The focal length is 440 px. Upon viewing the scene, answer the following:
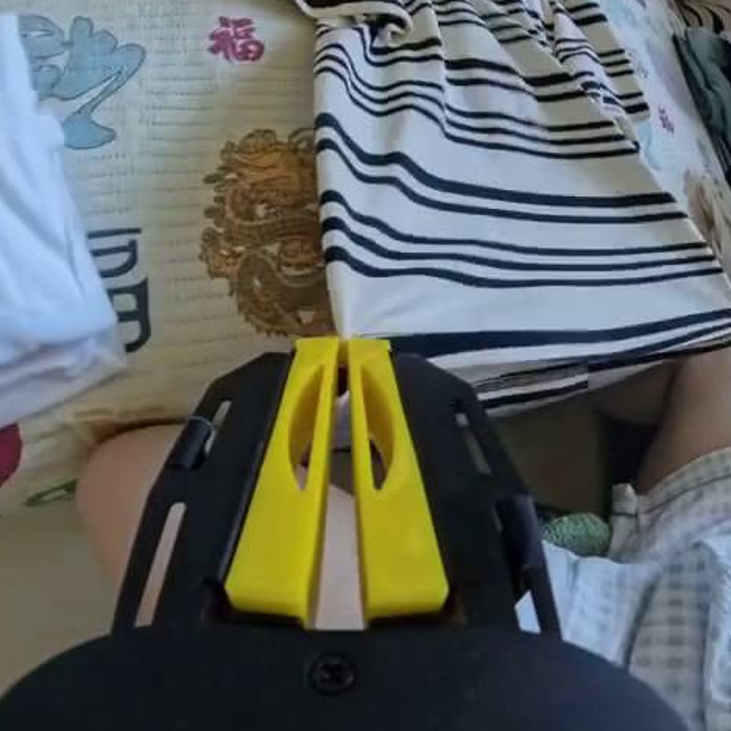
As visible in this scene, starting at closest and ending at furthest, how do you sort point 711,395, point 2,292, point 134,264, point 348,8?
point 2,292 → point 134,264 → point 348,8 → point 711,395

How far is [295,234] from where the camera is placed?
0.285 metres

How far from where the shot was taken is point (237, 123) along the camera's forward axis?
0.277 meters

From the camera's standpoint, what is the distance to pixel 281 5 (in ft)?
0.947

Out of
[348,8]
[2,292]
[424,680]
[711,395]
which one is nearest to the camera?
[424,680]

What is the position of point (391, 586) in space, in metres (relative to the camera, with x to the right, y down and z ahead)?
(0.004, 0.035, 0.065)

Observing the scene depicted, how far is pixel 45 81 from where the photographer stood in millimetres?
219

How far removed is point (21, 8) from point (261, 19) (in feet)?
0.676

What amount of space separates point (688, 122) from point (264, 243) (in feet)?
2.665

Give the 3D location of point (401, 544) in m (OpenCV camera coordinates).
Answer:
(0.006, 0.031, 0.071)

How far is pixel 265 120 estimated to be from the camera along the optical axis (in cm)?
28.5

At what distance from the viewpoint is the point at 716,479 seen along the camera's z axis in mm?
397

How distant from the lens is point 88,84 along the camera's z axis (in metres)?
0.232

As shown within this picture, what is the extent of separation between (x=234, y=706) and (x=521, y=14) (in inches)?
24.26

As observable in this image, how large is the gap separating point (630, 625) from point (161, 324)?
37.7cm

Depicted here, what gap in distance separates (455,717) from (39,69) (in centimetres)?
39.7

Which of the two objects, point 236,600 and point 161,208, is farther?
point 161,208

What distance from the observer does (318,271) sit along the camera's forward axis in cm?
28.8

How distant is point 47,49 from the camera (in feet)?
0.712

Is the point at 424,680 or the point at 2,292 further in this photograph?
the point at 2,292

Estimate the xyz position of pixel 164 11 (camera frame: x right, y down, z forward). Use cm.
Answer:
(-15.7, -27.7, 25.1)

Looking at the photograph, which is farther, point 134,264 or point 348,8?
point 348,8

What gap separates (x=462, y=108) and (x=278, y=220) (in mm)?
192
